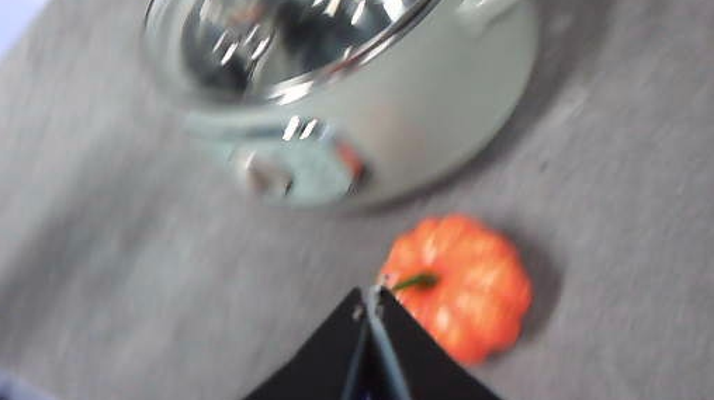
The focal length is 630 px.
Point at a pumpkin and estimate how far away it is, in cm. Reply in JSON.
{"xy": [460, 284], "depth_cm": 32.9}
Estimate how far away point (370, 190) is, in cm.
38.8
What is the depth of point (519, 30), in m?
0.386
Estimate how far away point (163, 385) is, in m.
0.434
